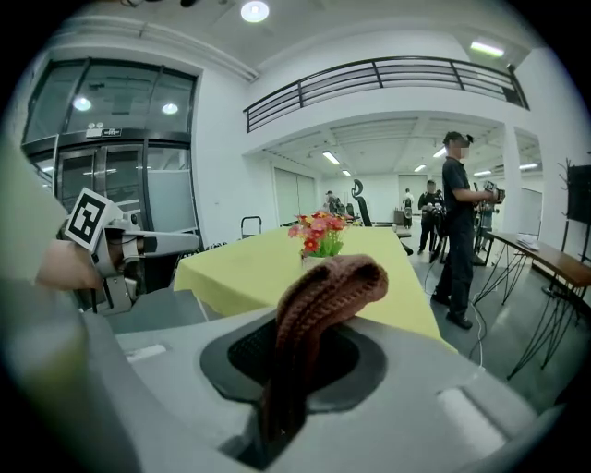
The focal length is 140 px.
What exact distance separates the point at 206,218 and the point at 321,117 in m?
2.852

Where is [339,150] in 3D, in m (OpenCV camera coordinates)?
(1.244, -2.602, 3.641)

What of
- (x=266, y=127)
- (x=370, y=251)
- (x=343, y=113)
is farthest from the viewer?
(x=266, y=127)

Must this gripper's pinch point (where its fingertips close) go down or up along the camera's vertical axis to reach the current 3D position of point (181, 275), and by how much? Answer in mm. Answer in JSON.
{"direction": "down", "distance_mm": 142}

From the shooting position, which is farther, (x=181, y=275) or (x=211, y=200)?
(x=211, y=200)

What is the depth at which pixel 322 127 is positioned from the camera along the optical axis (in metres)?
2.136

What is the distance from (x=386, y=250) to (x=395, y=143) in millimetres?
4183

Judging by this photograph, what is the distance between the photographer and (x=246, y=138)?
9.216 feet

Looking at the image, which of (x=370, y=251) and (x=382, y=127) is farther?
(x=382, y=127)

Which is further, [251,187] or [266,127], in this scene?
[251,187]

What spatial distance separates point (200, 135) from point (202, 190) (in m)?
1.154

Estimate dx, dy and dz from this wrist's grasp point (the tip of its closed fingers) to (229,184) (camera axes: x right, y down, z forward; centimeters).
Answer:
(-151.9, -126.0, 273.8)

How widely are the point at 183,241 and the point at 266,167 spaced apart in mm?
4184

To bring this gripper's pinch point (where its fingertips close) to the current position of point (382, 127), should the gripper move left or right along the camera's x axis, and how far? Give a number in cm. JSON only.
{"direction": "right", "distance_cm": 184.4}

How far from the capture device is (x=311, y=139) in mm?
3030

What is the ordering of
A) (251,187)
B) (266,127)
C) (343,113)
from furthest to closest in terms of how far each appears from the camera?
1. (251,187)
2. (266,127)
3. (343,113)

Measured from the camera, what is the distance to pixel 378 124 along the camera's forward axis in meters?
2.139

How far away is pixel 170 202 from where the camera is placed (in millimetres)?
2080

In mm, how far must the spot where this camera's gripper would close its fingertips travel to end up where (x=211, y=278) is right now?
437

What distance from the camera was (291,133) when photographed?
7.575 ft

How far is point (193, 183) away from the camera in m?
2.313

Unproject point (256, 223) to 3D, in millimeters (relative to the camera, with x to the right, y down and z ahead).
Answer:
(-1076, -388, 3557)

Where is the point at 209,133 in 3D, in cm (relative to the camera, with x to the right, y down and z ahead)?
(-182.4, -216.4, 219.9)

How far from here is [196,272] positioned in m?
0.488

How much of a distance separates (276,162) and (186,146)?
258.6cm

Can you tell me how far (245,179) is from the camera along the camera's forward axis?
10.466 feet

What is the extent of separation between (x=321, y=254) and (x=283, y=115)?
10.942 ft
